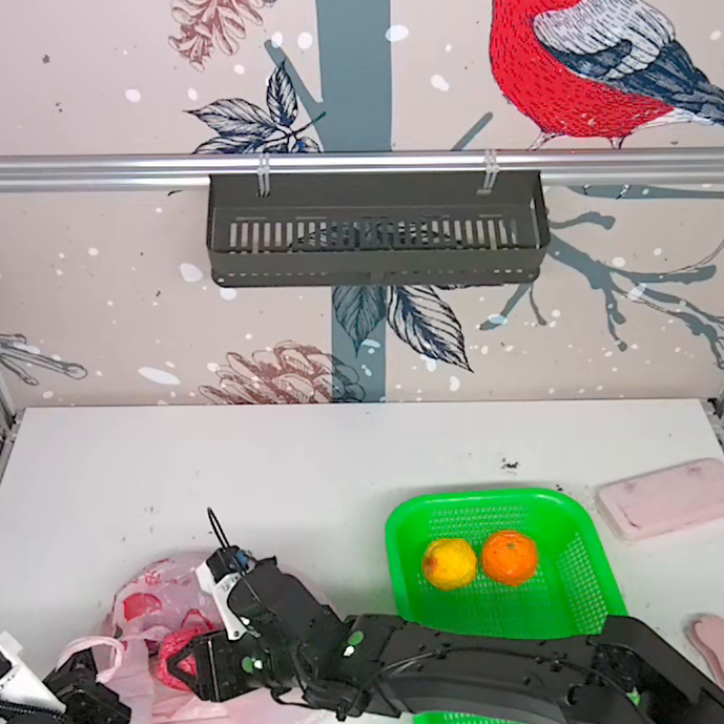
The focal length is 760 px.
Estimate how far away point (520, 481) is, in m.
1.162
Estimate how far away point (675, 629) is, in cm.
98.6
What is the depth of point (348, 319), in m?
1.177
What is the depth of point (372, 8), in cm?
86.2
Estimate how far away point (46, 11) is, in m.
0.860
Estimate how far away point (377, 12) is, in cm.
86.3
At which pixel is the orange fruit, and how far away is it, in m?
(509, 556), 0.987 m
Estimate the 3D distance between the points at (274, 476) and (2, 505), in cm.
41.2
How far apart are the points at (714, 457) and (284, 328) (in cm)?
69.8
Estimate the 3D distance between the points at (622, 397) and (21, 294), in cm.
97.0
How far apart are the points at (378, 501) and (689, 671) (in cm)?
64.2
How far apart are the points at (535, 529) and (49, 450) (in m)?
0.744
